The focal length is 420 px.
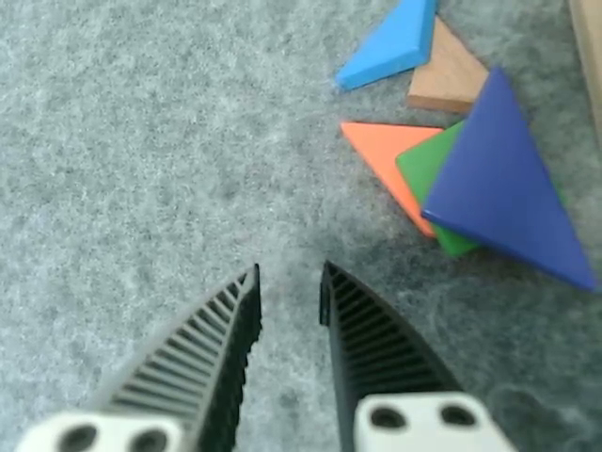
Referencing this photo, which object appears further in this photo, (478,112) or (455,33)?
(455,33)

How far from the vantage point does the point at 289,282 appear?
6.16 inches

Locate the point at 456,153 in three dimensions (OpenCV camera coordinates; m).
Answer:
(0.044, -0.021, 0.119)

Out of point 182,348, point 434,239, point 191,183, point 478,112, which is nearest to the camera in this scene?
point 182,348

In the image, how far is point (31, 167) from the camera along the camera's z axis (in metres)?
0.20

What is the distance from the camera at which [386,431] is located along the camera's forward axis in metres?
0.07

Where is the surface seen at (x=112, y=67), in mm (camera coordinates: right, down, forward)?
(-86, -74, 194)

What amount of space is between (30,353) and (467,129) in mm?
197

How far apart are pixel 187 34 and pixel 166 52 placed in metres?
0.01

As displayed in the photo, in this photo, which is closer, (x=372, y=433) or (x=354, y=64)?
(x=372, y=433)

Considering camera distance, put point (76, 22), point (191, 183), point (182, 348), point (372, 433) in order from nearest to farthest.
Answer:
point (372, 433), point (182, 348), point (191, 183), point (76, 22)

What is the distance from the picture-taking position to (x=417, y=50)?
137mm

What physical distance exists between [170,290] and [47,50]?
0.14 meters

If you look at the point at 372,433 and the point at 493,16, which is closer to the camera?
the point at 372,433

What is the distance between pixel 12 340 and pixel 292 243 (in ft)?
0.45

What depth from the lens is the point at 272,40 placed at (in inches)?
6.77

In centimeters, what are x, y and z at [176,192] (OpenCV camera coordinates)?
(-5.2, -1.5, 17.7)

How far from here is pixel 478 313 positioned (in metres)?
0.14

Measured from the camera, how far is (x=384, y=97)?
155mm

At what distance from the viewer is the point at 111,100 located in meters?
0.19

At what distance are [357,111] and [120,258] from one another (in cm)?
11.5

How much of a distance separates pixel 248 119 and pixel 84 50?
0.312 ft

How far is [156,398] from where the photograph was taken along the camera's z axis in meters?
0.08
